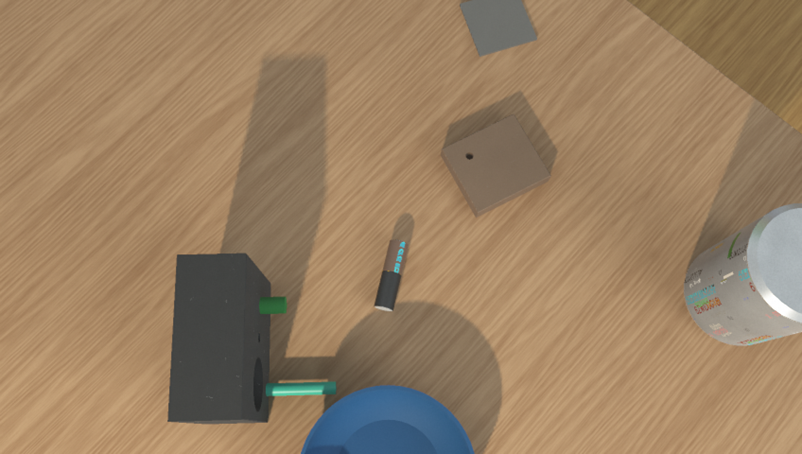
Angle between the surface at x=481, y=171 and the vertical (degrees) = 90
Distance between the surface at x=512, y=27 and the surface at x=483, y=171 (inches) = 5.1
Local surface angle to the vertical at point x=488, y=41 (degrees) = 90
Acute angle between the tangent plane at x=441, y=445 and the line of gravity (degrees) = 48
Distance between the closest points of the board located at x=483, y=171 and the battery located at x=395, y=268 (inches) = 2.2
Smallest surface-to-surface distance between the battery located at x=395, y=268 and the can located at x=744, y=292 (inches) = 7.9
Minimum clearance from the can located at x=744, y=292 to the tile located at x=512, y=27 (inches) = 8.2
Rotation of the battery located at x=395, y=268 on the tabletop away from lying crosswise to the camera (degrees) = 77
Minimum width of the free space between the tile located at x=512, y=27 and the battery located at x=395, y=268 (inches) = 6.5
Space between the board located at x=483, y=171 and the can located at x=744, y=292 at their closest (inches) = 4.7
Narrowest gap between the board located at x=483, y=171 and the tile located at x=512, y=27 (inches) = 2.3
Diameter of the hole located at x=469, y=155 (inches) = 0.2
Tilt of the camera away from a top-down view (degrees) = 16
